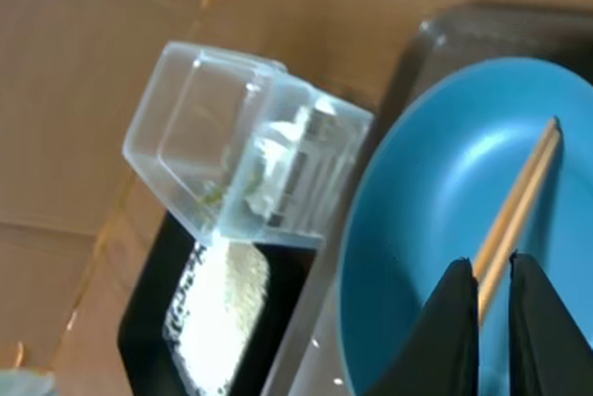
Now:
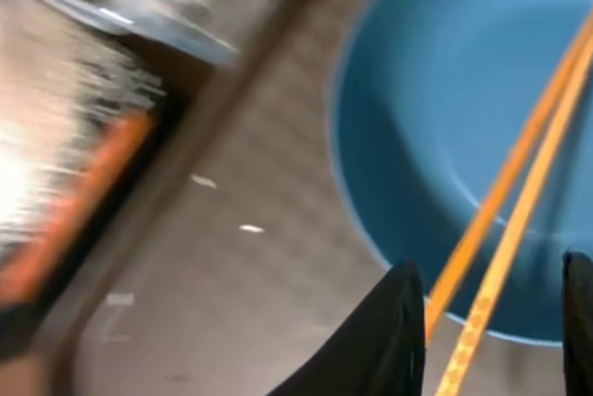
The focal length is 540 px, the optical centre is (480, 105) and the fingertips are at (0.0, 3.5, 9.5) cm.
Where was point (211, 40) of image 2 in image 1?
[298, 236]
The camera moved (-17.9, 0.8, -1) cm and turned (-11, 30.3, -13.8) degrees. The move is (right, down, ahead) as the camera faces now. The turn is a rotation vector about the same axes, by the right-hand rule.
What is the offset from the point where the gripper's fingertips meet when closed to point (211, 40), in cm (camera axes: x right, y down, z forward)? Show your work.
In image 1: (298, 236)
Lens distortion: small
With the camera's turn undone = (298, 236) rotated by (11, -30.3, 13.8) degrees = (-154, 51)
Shift in x = -154 − 211 = -365 px
Pixels from centre = -154 − 480 = -634 px
Depth = (focal length × move right − pixels from centre × move ahead) ÷ shift = (540 × (-17.9) − (-634) × (-1)) ÷ (-365) = (-9666 − 634) ÷ (-365) = -10300 ÷ (-365) = 28.2 cm
Right of the camera ≈ -14.2 cm
Down from the camera ≈ -3.4 cm
Offset = (right, down, depth) − fingertips = (-14.2, -3.4, 28.2) − (0.0, 3.5, 9.5) = (-14.2, -6.9, 18.7) cm
Would closing now pinch that exact spot? no
